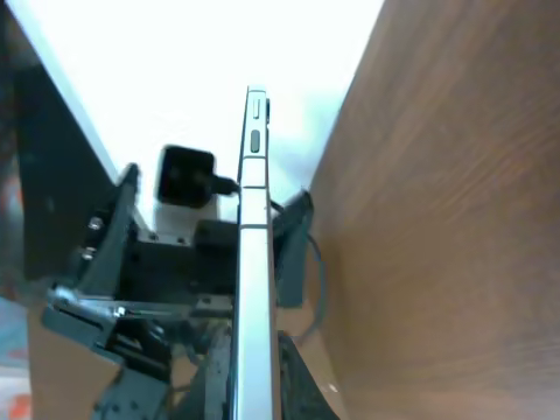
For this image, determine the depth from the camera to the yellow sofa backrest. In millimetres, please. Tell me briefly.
This photo doesn't show any yellow sofa backrest.

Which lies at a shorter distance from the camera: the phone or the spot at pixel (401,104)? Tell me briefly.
Pretty sure it's the phone.

